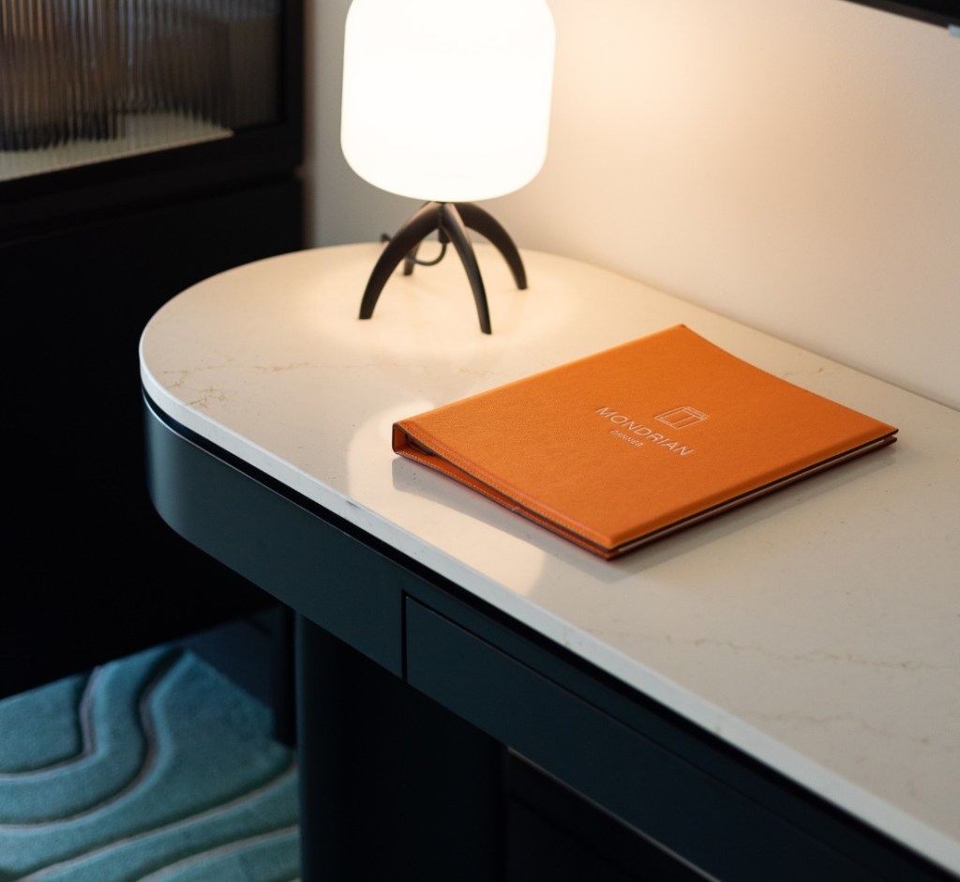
Find the distance between the black tripod lamp leg seen at 467,258 and the camera. -> 1.74 m.
how far away is the spot at pixel 192,615 from the orange leather folder seen at 638,440 -> 0.82 m.
If you measured from the camera, would the spot at pixel 262,96 or the orange leather folder be closer? -> The orange leather folder.
So how far away from us is the spot at pixel 192,615 in this picture? -> 2.20 m.
How far does the spot at pixel 776,51 lie from the point of view of this shot? -> 1.69 m.
